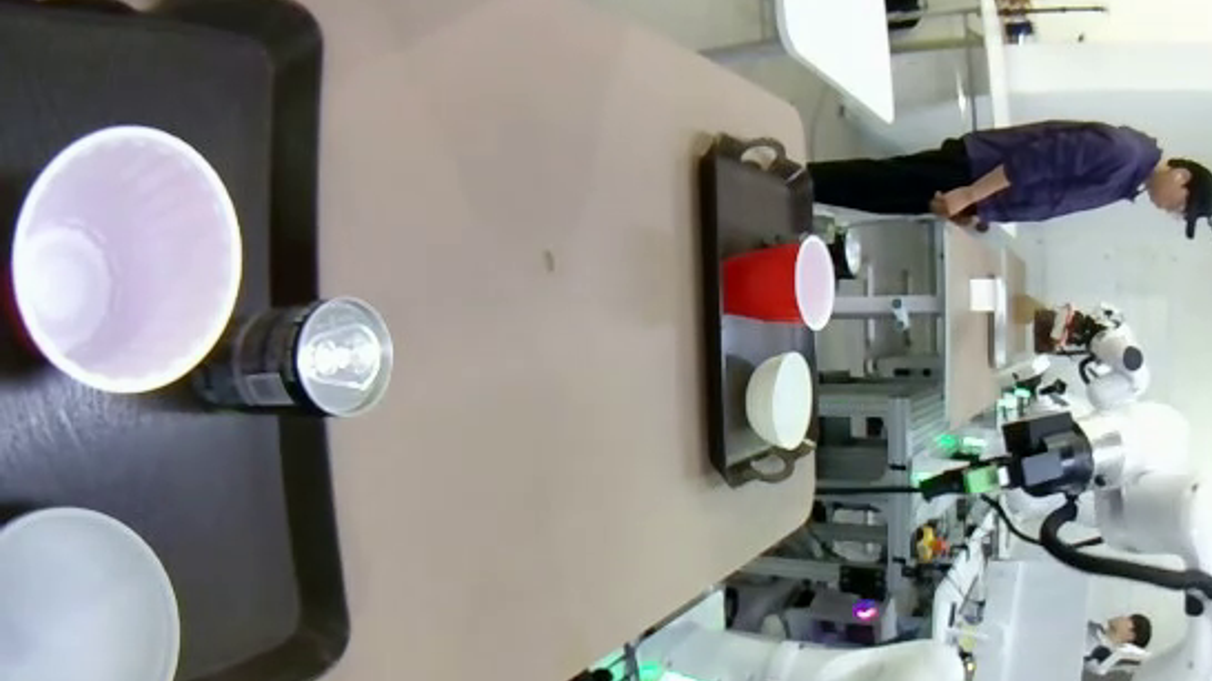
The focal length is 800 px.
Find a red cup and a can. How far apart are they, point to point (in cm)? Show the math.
Red cup: at (782, 282), depth: about 94.1 cm
Can: at (298, 340), depth: about 35.7 cm
Difference across the image: about 33.4 cm
Depth difference = 94.1 - 35.7 = 58.4 cm
Total distance = sqrt(difference across the image^2 + depth difference^2) = sqrt(33.4^2 + 58.4^2) = 67.3 cm
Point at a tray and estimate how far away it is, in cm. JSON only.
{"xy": [225, 493], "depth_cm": 41.6}
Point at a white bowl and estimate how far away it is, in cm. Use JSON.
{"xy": [92, 633], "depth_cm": 31.7}
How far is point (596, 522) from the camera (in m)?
0.801
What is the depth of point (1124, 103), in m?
4.313
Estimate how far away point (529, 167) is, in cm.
66.8
